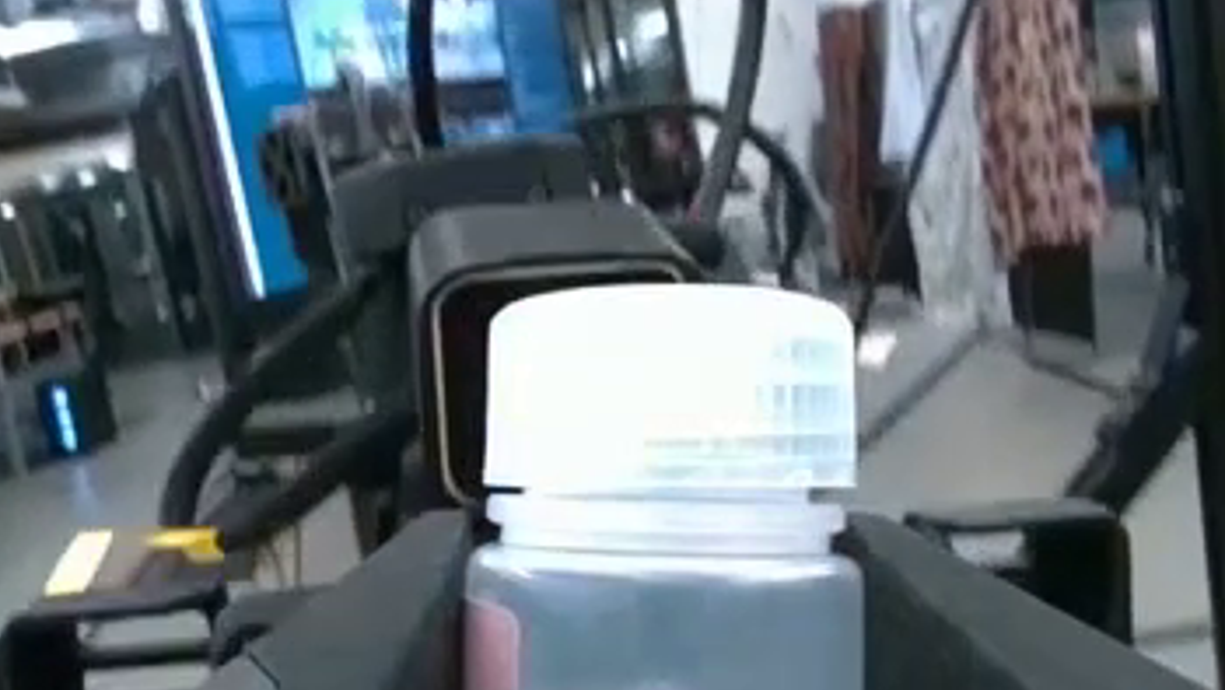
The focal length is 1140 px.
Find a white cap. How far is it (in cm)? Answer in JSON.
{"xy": [677, 387], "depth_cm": 9.1}
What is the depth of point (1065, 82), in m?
4.267
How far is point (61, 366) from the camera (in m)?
5.237
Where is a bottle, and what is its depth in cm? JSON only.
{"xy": [666, 611], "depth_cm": 8.8}
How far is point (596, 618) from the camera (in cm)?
8.8
